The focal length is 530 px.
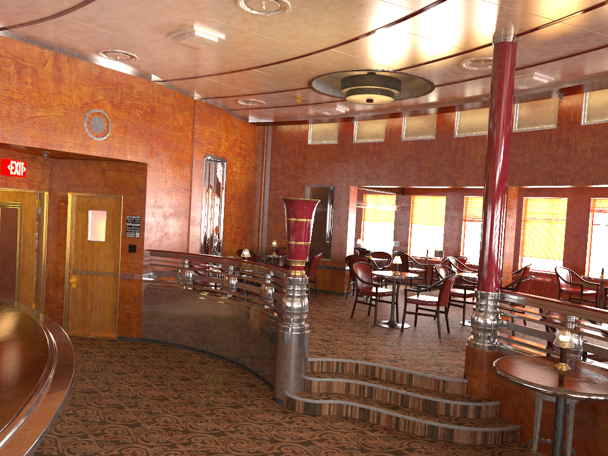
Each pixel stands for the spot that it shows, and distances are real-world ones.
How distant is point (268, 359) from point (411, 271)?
5861 mm

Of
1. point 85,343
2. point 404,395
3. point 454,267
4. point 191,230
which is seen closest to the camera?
point 404,395

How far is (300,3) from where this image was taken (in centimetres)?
434

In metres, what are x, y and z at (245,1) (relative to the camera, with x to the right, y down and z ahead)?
(-0.49, -1.98, 4.45)

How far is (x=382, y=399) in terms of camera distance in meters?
5.05

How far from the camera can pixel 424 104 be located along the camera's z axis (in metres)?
7.82

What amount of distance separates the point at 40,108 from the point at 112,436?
12.2ft

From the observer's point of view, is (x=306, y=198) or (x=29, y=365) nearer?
(x=29, y=365)

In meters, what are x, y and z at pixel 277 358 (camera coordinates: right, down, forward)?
(-0.26, 1.22, 5.21)

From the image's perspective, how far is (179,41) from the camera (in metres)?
5.28

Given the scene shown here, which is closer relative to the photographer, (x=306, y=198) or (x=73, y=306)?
(x=73, y=306)

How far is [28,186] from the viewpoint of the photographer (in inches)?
268

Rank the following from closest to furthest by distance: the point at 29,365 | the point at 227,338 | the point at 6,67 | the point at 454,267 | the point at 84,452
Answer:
1. the point at 29,365
2. the point at 84,452
3. the point at 6,67
4. the point at 227,338
5. the point at 454,267

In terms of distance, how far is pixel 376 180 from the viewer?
9.46 m

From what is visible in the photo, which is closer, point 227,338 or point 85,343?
point 227,338

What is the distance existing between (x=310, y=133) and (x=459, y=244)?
13.2ft

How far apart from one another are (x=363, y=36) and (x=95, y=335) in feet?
17.6

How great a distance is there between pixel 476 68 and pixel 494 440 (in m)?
3.89

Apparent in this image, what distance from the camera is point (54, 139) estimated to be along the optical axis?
6039mm

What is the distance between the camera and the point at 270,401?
5.23 m

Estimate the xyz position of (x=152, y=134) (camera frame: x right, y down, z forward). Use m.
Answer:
(-2.08, -1.38, 7.21)

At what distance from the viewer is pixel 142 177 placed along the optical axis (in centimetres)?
717

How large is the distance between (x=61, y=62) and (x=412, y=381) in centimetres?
522
